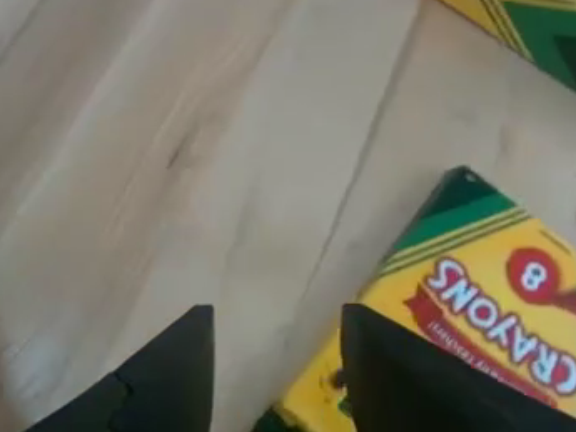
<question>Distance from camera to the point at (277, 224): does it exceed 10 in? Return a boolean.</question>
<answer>False</answer>
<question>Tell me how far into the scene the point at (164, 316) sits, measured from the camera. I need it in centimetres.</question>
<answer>15.0 cm.</answer>
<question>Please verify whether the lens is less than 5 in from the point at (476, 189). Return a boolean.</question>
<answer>False</answer>
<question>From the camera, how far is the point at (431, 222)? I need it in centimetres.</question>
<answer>16.8 cm.</answer>
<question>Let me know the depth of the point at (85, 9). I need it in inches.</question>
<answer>7.2 in.</answer>
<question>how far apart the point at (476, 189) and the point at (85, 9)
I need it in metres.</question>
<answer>0.143 m.</answer>
